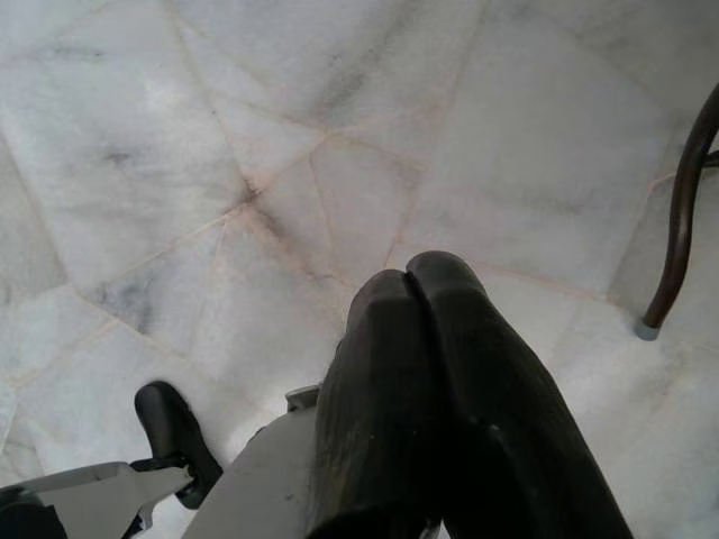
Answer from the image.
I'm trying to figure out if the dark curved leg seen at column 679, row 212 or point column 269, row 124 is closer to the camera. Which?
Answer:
It's the dark curved leg seen at column 679, row 212.
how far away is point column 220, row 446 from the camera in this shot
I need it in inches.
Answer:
Point column 220, row 446 sits about 26.0 inches away.
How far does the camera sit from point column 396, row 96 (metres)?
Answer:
Its depth is about 0.626 metres.
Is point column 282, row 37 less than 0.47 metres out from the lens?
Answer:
no
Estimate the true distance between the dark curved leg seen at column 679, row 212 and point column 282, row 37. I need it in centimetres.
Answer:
approx 54.8 centimetres
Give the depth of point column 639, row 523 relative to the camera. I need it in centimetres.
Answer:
I'd estimate 63.0 centimetres.
